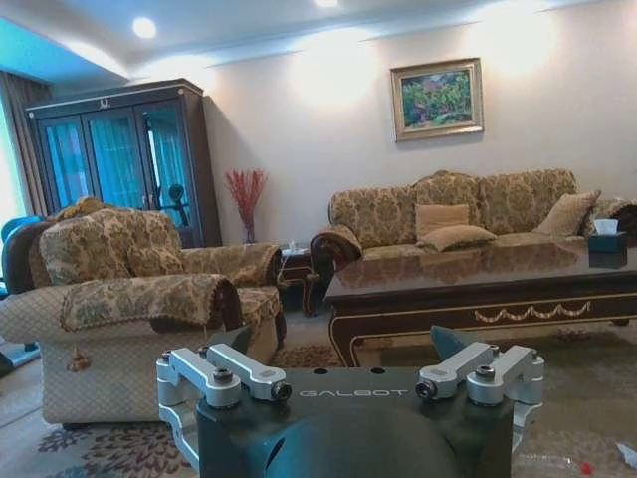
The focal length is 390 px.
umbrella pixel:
can't see any umbrella
estimated depth of the cabinet near (x=120, y=164):
3.57 m
